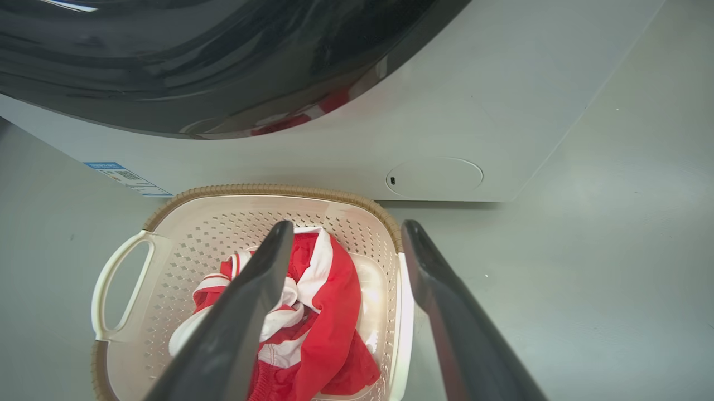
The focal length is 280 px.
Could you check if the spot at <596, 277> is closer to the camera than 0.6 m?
yes
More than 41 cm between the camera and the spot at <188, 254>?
no
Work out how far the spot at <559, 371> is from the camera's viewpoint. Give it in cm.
The depth is 28.8 cm.
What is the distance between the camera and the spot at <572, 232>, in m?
I'd say 0.347 m.
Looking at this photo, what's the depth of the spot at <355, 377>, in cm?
Maybe 27.0 cm.
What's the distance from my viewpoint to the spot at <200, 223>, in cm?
Maybe 33.0 cm.
